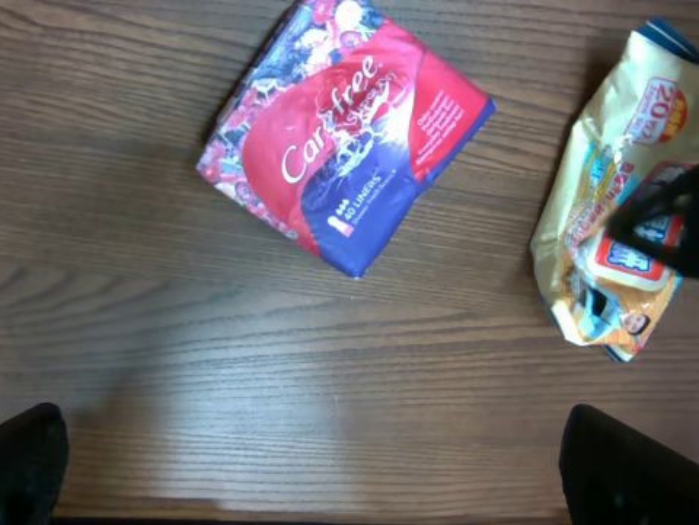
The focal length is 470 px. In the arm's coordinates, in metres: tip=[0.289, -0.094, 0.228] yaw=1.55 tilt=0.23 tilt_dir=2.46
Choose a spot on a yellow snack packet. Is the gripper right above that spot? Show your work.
Yellow snack packet: at (651, 129)
Where the gripper would land: (255, 219)
Offset right in the image ≈ 0.255 m
Offset up in the image ≈ 0.062 m
Image right, in the arm's axes = (cos(yaw), sin(yaw)) = (cos(1.55), sin(1.55)) = (0.021, 1.000)
Image up, in the arm's axes = (-sin(yaw), cos(yaw)) = (-1.000, 0.021)
Move = offset right * image right + offset up * image up = 0.255 * (0.021, 1.000) + 0.062 * (-1.000, 0.021) = (-0.057, 0.256) m
Goal = tip + move = (0.289, -0.094) + (-0.057, 0.256) = (0.232, 0.162) m
Length of the move = sqrt((-0.057)^2 + 0.256^2) = 0.262 m
Lined up (within 0.02 m)? 0.262 >= 0.02, so no
